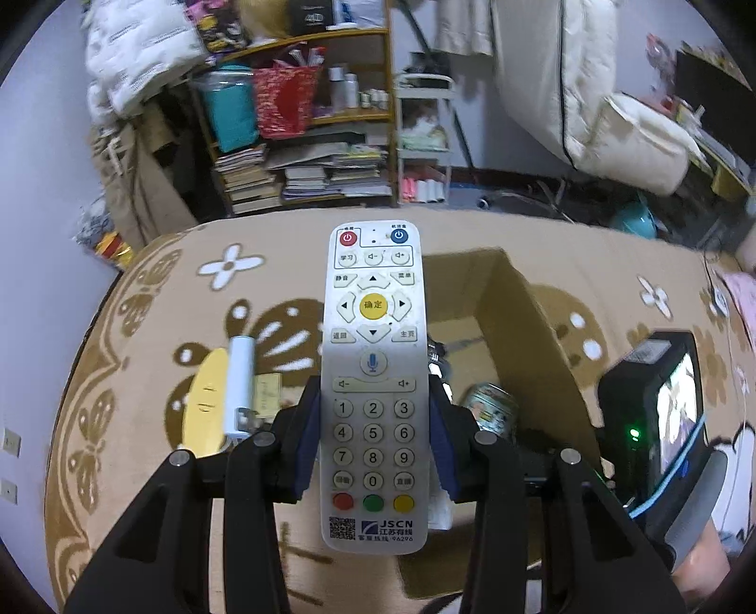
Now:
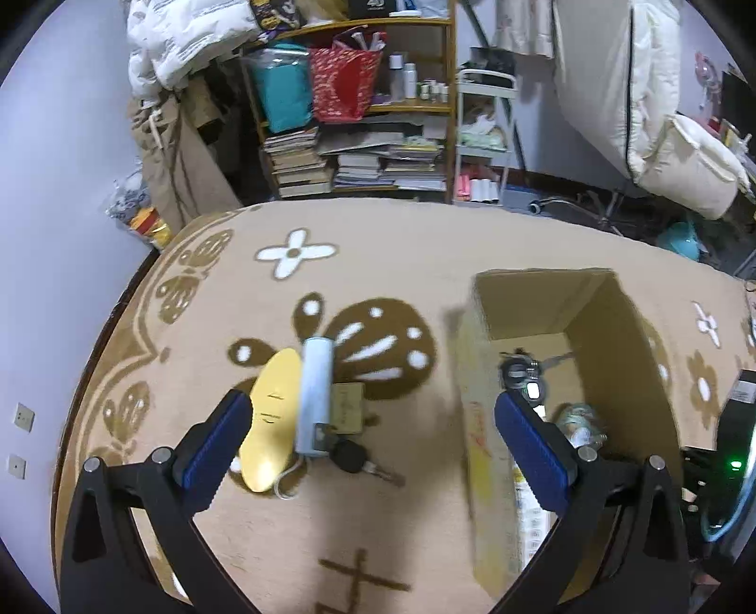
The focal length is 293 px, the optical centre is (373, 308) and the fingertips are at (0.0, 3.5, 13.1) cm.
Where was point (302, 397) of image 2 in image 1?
[228, 387]
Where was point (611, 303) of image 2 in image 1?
[506, 283]
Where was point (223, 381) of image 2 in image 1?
[170, 380]
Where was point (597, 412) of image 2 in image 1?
[507, 390]
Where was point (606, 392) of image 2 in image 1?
[515, 370]
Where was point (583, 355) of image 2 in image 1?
[492, 337]
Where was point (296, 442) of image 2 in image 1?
[224, 425]
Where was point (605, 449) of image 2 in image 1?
[521, 427]
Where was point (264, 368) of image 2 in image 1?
[201, 366]
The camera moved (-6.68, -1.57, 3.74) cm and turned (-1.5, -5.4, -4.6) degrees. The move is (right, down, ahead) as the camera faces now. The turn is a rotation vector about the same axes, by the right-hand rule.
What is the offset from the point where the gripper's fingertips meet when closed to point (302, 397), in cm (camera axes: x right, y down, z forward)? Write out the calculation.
Same point in image 1: (228, 387)
Lens distortion: too large to triangulate
Depth by eye ~ 24.6 cm
Right of the camera ~ -6.4 cm
Down from the camera ~ 7.9 cm
From the fingertips = (right, down, depth) - fingertips = (-6.4, 7.9, 24.6) - (0.0, 3.5, 13.1) = (-6.4, 4.4, 11.5) cm
Would the fingertips close on that exact spot? no
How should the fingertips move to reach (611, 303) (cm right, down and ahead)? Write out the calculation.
Same point in image 1: (506, 283)
Lens distortion: too large to triangulate
Depth by eye ~ 19.8 cm
Right of the camera ~ 21.3 cm
Down from the camera ~ -0.4 cm
From the fingertips = (right, down, depth) - fingertips = (21.3, -0.4, 19.8) - (0.0, 3.5, 13.1) = (21.3, -3.9, 6.7) cm
Would the fingertips close on that exact spot? no
